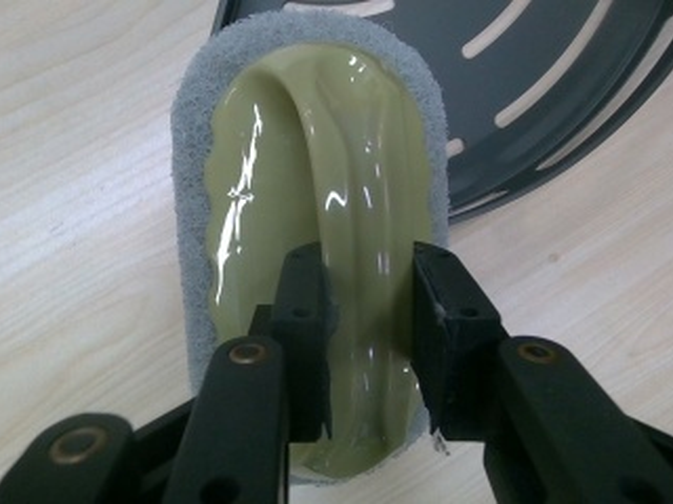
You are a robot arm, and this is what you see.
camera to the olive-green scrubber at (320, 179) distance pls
about 90 mm
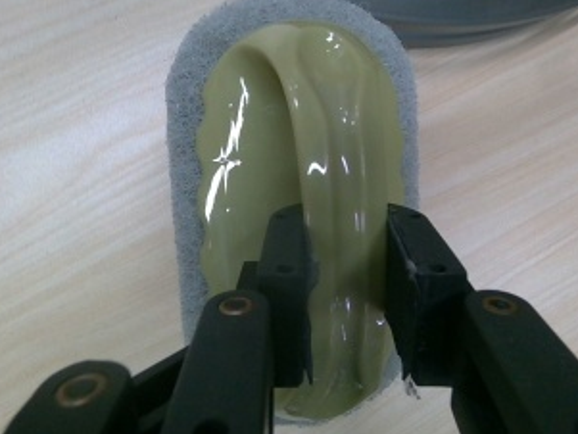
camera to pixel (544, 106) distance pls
about 223 mm
